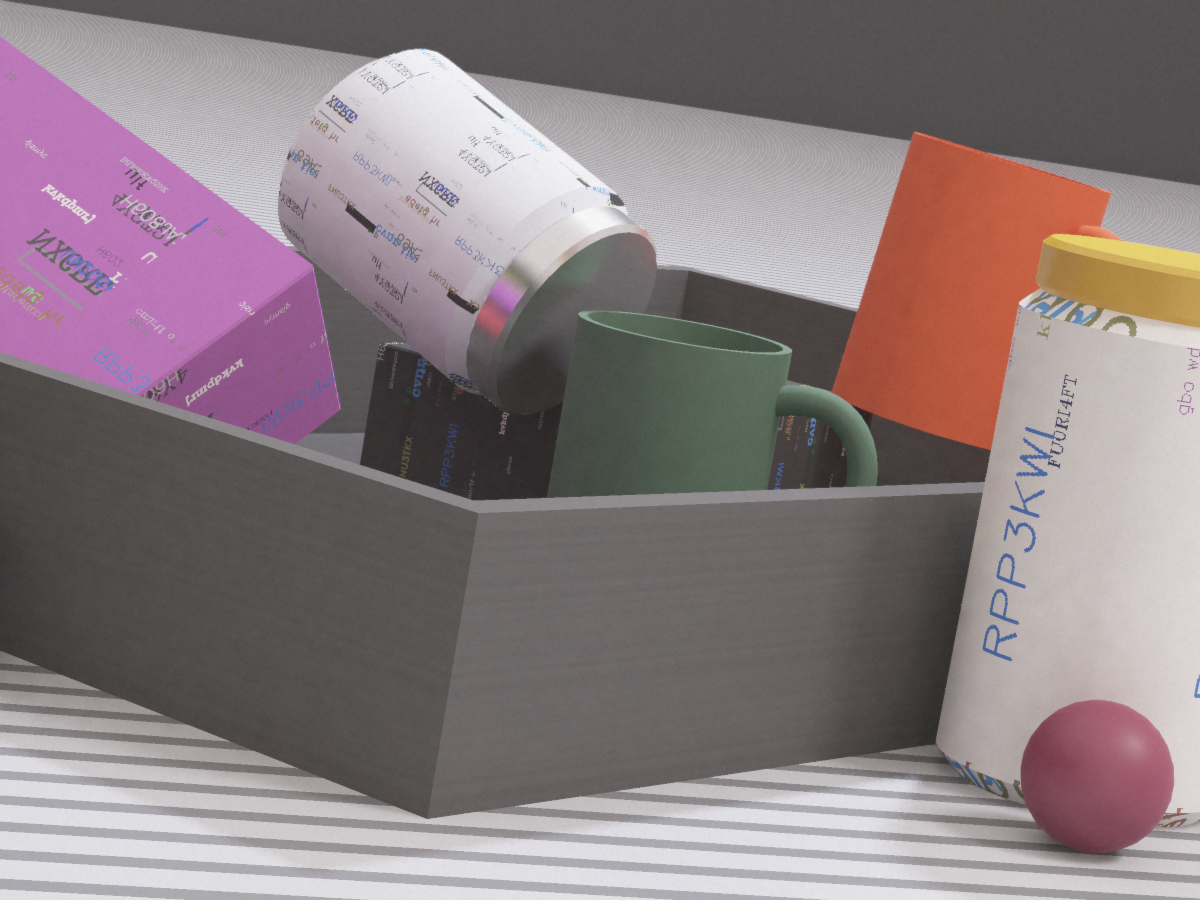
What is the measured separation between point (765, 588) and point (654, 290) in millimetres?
590

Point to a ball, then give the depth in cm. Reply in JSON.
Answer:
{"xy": [1097, 776], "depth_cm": 86.1}

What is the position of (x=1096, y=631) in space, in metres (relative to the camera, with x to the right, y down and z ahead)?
(0.133, 0.049, 0.904)

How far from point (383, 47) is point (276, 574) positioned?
380.4 centimetres

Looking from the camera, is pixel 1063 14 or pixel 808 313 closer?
pixel 808 313

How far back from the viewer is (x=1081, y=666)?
0.906m

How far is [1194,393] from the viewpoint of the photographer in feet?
2.931

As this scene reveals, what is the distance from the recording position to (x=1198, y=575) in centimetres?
90.3

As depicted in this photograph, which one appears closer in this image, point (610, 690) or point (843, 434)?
point (610, 690)

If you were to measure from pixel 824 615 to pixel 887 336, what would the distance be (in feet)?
1.185

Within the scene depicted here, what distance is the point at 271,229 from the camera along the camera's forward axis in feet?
6.884

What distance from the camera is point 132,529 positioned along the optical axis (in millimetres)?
864

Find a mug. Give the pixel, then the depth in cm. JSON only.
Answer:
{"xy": [955, 285], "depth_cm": 125.1}

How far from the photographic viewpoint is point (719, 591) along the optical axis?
2.873 ft

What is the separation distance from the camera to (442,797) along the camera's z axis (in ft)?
2.643

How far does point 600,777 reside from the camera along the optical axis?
33.61 inches

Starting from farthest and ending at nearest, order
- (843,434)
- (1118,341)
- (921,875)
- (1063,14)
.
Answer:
(1063,14) → (843,434) → (1118,341) → (921,875)

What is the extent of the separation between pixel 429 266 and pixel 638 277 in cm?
7.7

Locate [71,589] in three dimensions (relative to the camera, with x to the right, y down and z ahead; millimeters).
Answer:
(-138, 36, 879)
